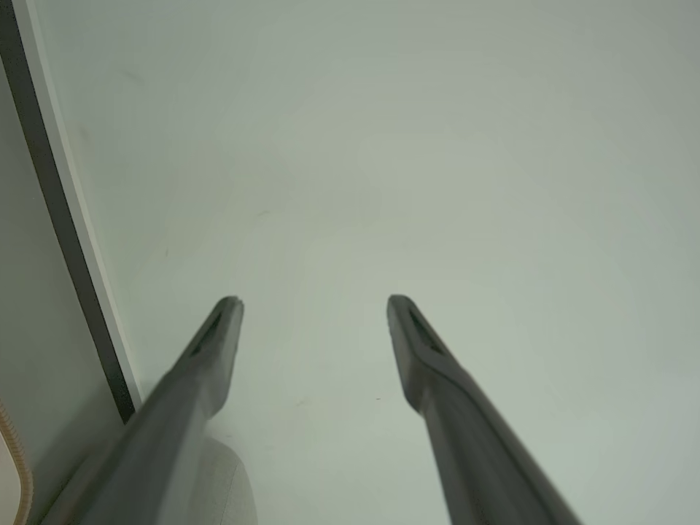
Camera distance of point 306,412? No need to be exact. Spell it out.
thirty inches
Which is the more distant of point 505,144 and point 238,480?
point 238,480
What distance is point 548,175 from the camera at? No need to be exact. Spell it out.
twenty-three inches
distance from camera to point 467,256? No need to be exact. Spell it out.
twenty-five inches
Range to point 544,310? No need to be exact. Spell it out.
twenty-seven inches
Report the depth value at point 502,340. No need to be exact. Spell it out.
twenty-eight inches
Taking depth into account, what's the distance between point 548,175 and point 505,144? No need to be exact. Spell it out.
three inches
